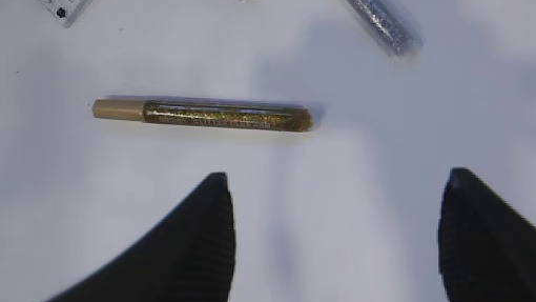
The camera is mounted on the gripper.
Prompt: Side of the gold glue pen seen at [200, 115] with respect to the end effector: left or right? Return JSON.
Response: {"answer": "left"}

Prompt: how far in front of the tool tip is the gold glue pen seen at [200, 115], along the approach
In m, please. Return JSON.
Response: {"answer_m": 0.164}

